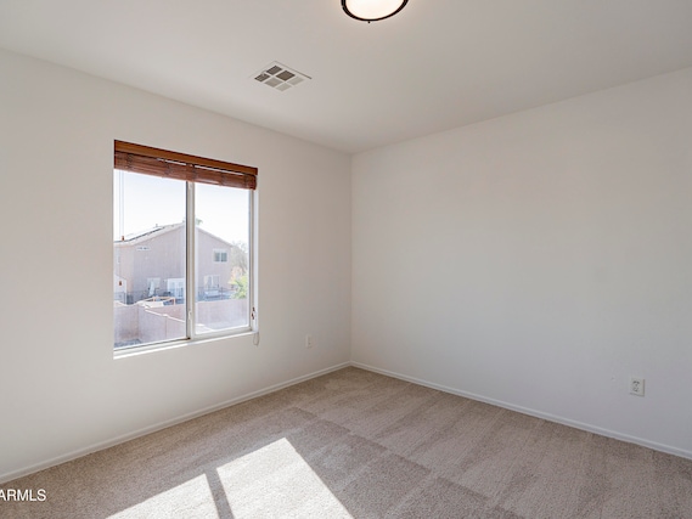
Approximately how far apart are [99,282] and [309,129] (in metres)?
2.26

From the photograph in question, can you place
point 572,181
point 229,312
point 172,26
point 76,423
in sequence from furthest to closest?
1. point 229,312
2. point 572,181
3. point 76,423
4. point 172,26

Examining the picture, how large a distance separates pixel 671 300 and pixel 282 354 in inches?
129

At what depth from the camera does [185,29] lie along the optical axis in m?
2.01

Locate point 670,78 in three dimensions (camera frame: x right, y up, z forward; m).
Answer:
(2.28, 1.27, 2.47)

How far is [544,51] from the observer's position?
2221 millimetres

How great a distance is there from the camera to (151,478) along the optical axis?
219cm

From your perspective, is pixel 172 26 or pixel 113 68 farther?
pixel 113 68

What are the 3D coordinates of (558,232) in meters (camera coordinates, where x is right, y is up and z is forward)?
(1.77, 0.22, 2.94)

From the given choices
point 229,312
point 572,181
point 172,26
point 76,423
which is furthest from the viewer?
point 229,312

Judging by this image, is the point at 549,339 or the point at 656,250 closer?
the point at 656,250

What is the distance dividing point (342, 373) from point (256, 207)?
2137 mm

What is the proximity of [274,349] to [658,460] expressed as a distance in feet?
10.2

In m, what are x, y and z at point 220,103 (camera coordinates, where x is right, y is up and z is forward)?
(-1.04, 1.29, 2.95)

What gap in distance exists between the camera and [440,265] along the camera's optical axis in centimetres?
367

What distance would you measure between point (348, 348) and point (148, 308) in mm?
2391

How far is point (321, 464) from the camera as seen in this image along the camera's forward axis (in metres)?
2.33

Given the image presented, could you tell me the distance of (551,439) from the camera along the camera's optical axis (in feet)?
8.66

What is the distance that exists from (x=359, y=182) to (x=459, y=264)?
64.2 inches

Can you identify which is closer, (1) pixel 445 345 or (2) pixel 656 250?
(2) pixel 656 250

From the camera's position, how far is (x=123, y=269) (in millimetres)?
2724

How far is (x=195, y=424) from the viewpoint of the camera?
9.44ft

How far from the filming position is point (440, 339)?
3.66 m
